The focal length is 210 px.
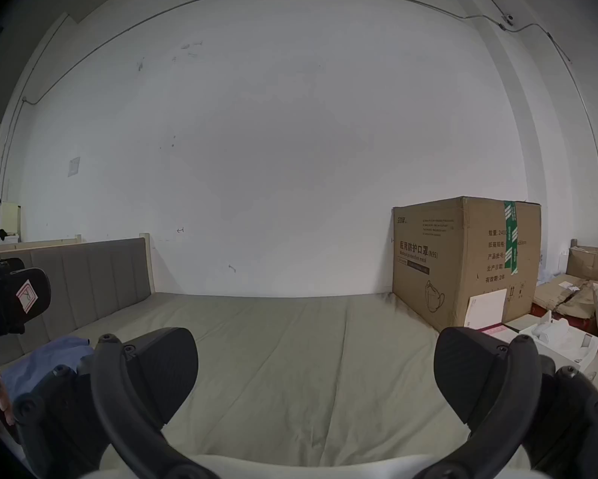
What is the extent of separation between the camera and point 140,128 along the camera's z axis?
3.714ft

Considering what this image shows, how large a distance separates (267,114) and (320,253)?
0.87 m

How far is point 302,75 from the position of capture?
1.09 metres

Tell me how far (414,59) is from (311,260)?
5.341ft

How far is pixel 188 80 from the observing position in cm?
110.4

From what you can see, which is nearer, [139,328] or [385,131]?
[139,328]

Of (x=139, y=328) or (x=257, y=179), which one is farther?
(x=257, y=179)

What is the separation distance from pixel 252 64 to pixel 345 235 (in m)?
1.29

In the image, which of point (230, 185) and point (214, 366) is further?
point (230, 185)

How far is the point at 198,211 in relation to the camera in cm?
116.5

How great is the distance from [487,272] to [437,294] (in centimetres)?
21.1

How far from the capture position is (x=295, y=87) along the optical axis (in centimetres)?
109.8

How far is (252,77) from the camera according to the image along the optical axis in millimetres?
1098

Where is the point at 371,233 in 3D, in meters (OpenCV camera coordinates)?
(0.411, -0.033, 1.156)

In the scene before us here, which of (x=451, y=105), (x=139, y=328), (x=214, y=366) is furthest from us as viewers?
(x=451, y=105)

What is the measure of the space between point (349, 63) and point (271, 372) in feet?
5.50

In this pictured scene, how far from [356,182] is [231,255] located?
821 millimetres

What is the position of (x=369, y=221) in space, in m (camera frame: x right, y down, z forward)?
(0.399, -0.099, 1.151)

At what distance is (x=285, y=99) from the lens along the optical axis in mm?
1107

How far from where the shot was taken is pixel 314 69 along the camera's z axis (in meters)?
1.08

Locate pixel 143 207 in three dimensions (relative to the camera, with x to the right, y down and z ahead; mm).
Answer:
(-1036, -196, 1170)

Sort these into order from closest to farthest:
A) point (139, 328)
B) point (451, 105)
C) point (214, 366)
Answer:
1. point (214, 366)
2. point (139, 328)
3. point (451, 105)

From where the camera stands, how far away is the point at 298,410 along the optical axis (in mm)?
374
